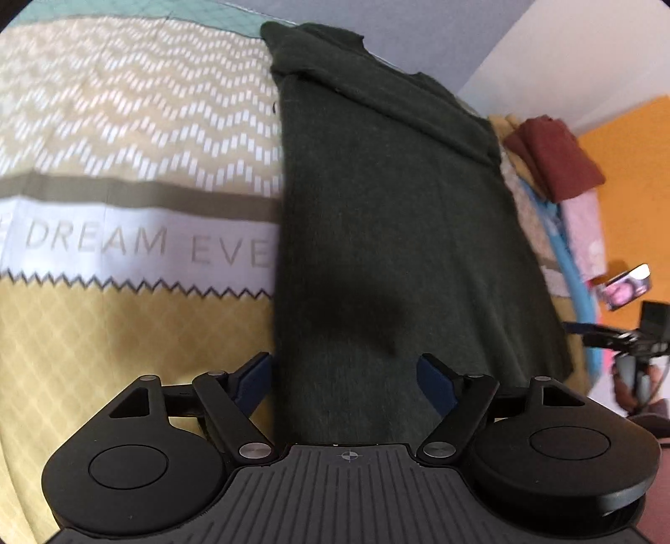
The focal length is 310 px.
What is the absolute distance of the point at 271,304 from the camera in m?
0.19

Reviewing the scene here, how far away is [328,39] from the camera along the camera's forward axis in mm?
357

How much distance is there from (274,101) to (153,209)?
7.22 inches

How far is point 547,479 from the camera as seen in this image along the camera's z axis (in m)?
0.04

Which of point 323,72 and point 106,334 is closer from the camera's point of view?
point 106,334

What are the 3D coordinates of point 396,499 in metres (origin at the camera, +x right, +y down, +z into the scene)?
(0.009, 0.040, 0.047)

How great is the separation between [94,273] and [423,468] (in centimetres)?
18.2

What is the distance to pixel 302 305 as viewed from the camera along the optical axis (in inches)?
7.61

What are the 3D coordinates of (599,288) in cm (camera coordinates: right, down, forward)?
(61.2, 1.3, 56.8)

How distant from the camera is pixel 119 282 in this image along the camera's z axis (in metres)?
0.14

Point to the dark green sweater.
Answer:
(398, 234)

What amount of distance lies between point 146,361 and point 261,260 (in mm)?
95

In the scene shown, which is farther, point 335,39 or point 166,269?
point 335,39

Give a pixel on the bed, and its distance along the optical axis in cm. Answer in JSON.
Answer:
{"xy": [125, 125], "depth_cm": 17.3}

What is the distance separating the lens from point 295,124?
0.848 ft

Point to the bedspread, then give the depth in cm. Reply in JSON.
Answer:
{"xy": [125, 247], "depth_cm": 14.8}

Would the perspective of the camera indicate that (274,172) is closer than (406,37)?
Yes

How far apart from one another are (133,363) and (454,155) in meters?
0.42

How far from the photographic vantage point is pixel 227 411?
0.08 m

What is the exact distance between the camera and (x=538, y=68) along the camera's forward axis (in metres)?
0.56
